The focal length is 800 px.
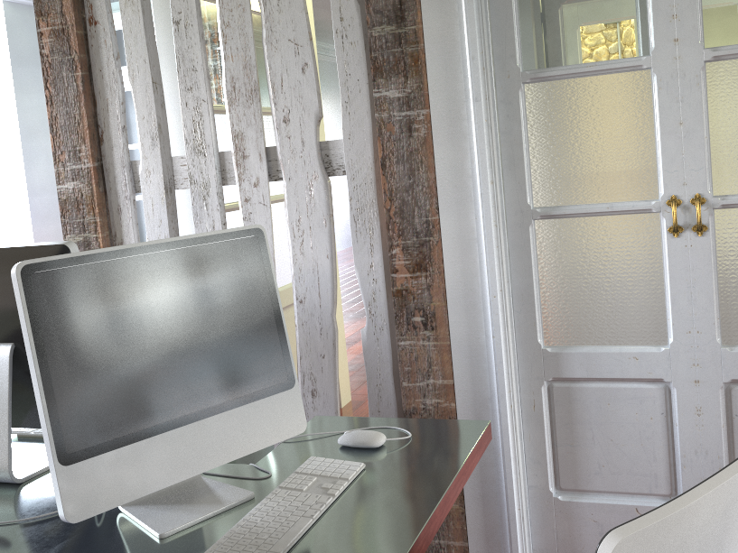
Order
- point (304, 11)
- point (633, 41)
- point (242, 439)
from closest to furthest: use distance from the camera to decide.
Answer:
point (242, 439)
point (633, 41)
point (304, 11)

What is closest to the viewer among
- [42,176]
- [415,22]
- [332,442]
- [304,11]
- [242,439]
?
[242,439]

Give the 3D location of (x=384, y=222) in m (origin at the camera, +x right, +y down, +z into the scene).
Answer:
(0.05, -0.18, 2.59)

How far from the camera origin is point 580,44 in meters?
2.28

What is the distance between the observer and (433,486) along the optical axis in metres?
1.46

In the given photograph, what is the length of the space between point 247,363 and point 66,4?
1.93m

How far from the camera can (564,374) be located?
2.46 m

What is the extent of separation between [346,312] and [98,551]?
5.66 meters

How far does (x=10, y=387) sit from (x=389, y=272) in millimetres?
1255

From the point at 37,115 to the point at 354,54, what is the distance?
4.69m

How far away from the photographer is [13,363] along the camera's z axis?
172cm

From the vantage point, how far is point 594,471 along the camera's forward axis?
2487 mm

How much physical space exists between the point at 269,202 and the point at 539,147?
3.04 ft

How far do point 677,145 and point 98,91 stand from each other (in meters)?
1.99

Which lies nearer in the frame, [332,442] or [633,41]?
[332,442]

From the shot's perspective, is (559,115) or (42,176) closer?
(559,115)

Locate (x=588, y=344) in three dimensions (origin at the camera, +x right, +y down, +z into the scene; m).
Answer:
(0.67, 0.20, 2.43)

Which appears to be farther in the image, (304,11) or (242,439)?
(304,11)

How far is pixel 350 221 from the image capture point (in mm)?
2620

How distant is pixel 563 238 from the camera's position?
2.40 m

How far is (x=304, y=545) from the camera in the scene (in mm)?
1290

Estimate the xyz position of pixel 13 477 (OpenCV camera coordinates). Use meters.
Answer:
(-0.72, 0.40, 1.66)

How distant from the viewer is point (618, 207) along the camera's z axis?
231 centimetres
